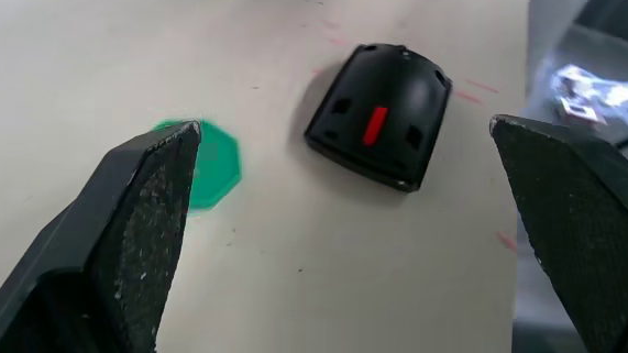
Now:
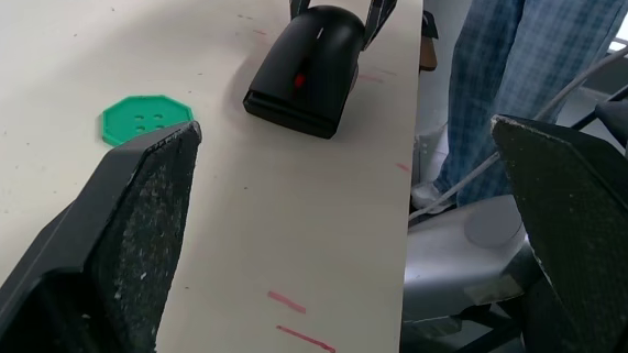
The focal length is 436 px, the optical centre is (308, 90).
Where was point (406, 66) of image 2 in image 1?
[509, 80]
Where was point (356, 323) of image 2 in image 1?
out of view
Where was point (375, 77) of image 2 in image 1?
[472, 95]
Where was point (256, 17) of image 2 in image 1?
[327, 3]
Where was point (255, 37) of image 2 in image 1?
[325, 33]
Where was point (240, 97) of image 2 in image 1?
[301, 127]
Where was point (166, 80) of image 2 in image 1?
[215, 96]
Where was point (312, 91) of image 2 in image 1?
[395, 132]
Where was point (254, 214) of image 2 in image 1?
[310, 316]
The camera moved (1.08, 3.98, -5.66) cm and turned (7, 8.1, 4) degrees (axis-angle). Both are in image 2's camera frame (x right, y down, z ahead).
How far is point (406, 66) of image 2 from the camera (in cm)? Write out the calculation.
Match in image 1: (509, 80)
Lens distortion: small
With the camera's turn undone = (509, 80) rotated by (-7, -8.1, -4) degrees = (440, 121)
Disparity in y = 121 - 66 = 55 px
Pixels from centre = 121 - 90 = 31 px
Depth = (focal length * move down - pixels from centre * move ahead) / disparity = (436 * 3.98 - 31 * (-5.66)) / 55 = (1735.28 - (-175.46)) / 55 = 1910.74 / 55 = 34.7 cm
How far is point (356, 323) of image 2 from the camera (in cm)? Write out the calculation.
Match in image 1: out of view, so can't triangulate
Depth by eye ≈ 16.0 cm
